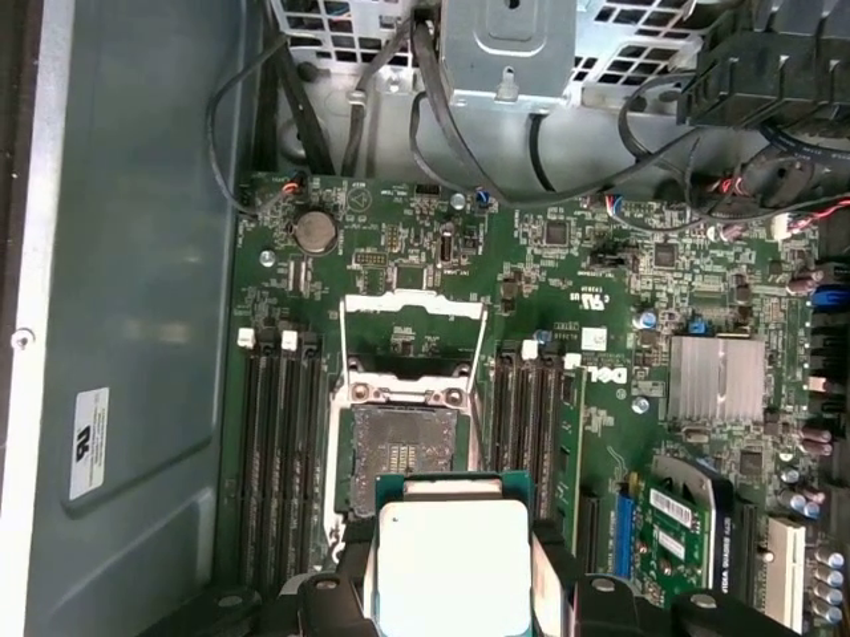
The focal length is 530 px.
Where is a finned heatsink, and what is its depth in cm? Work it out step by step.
Location: (717, 378)
Edge pixels: (669, 378), (764, 382)
Apparent size = sqrt((764 - 669)^2 + (382 - 378)^2) = 95 px
Actual size ≈ 4.6 cm
Depth = focal length * actual size / apparent size = 530 * 4.6 / 95 = 25.7 cm
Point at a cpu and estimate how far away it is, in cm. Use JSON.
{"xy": [452, 564], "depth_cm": 14.4}
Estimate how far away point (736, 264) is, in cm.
27.6
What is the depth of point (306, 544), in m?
0.261
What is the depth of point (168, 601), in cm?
22.2
